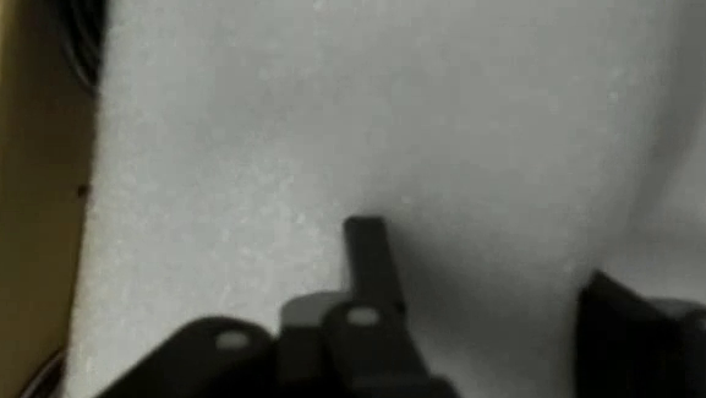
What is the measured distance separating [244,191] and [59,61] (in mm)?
71

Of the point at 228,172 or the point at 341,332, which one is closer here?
the point at 341,332

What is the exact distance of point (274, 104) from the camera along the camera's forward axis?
16.9cm

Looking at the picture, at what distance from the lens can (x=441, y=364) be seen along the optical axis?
16.5 cm

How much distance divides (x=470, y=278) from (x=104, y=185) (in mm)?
78

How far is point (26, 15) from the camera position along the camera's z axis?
0.663ft

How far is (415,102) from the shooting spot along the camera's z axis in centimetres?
16.3

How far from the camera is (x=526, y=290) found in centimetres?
14.1

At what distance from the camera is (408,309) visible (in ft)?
0.422

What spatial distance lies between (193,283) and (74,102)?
6.9cm

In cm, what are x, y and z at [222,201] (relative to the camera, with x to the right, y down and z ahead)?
(-2.6, 0.0, 17.4)

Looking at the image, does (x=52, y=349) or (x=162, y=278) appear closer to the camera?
(x=162, y=278)

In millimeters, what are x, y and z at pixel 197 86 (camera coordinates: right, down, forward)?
(-31, -22, 174)

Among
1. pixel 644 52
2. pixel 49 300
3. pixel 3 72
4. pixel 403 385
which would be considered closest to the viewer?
pixel 403 385

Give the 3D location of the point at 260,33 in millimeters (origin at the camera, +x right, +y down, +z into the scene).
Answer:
(-18, -31, 168)

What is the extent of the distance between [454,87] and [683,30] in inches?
2.73

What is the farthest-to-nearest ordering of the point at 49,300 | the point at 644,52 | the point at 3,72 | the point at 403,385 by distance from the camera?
the point at 49,300 > the point at 3,72 > the point at 644,52 > the point at 403,385

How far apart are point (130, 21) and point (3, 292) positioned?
3.06 inches

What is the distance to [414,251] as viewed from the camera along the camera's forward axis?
6.51 inches

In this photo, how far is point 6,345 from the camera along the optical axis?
215 millimetres

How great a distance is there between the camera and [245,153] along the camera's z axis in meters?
0.172

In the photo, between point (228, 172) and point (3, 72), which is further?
point (3, 72)
